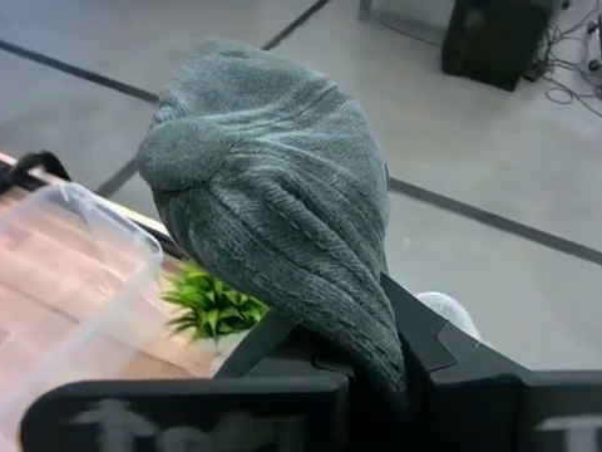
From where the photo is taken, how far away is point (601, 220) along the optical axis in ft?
5.77

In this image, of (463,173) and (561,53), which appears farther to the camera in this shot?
(561,53)

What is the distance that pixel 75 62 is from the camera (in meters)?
2.47

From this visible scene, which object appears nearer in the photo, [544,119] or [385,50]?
[544,119]

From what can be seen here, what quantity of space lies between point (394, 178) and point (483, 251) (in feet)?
1.72

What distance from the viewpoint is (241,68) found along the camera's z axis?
0.341 ft

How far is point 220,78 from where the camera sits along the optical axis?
0.10 metres

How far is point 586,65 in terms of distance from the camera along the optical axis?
2533mm

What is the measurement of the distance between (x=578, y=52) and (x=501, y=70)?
84.8cm

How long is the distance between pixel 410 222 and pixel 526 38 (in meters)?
1.31

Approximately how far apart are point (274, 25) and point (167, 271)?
8.822ft

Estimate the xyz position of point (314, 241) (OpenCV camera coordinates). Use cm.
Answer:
(0.3, 0.3, 7.8)

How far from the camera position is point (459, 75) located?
7.974ft

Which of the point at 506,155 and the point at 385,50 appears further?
the point at 385,50

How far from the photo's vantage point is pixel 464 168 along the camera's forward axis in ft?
6.43

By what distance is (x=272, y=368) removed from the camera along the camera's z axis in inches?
2.39

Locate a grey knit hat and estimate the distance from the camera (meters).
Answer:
(267, 188), 0.079 meters

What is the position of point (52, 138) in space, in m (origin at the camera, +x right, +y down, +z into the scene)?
(-1.207, -0.424, 2.053)
